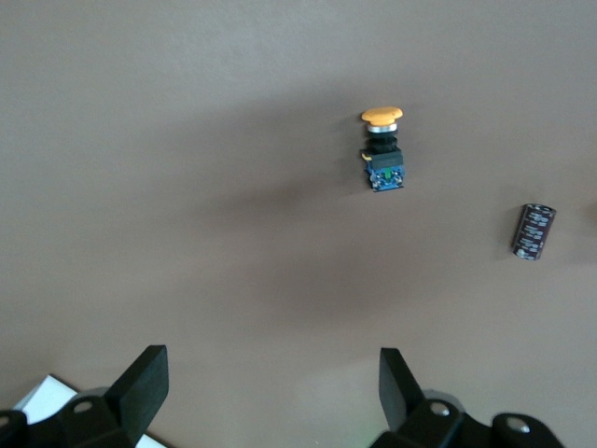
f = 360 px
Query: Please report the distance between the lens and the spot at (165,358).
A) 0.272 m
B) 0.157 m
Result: B
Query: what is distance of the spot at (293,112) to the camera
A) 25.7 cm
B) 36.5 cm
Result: B
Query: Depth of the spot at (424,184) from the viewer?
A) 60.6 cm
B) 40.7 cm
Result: B
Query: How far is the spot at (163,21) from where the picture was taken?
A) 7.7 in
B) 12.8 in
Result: B
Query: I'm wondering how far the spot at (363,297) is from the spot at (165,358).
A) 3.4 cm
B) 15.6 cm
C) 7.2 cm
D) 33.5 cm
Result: D
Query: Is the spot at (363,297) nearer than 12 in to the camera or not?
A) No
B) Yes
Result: A
